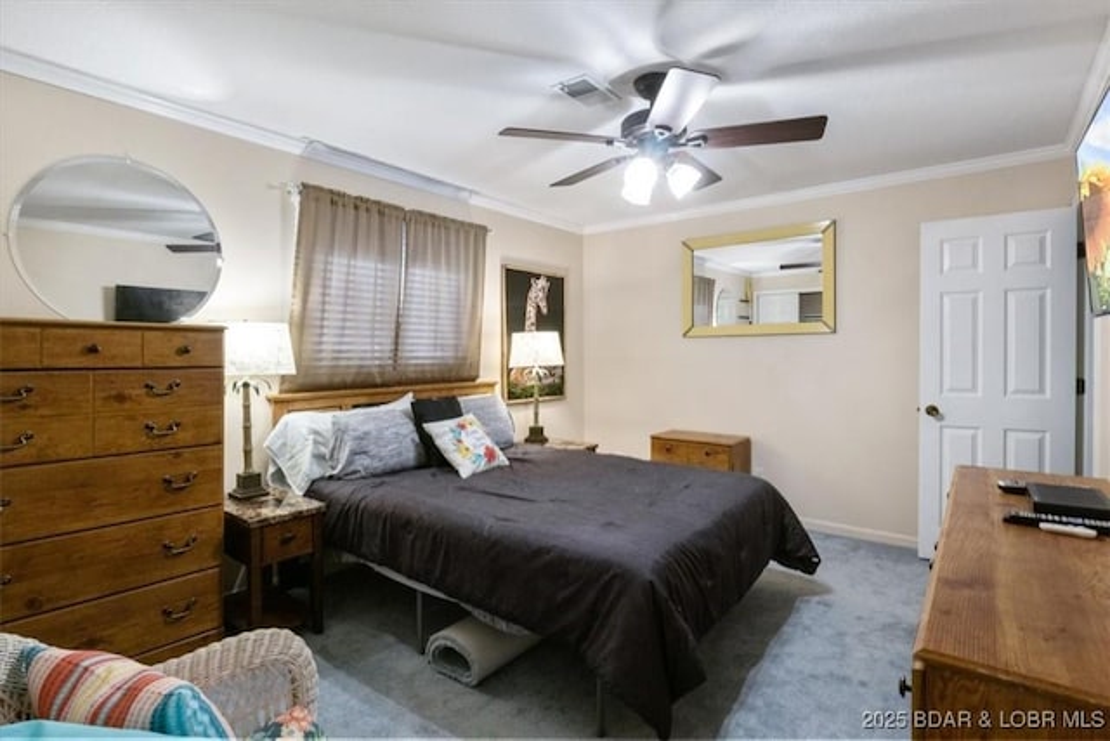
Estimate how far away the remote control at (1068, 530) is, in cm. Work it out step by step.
Edge pixels: (1038, 525), (1098, 534)
True span across the view: about 15.5 cm
Span in pixels = sqrt((1098 - 1038)^2 + (534 - 525)^2) = 61 px
Focal length: about 550 px
Distance = focal length * true span / span in pixels = 550 * 15.5 / 61 = 139.8 cm
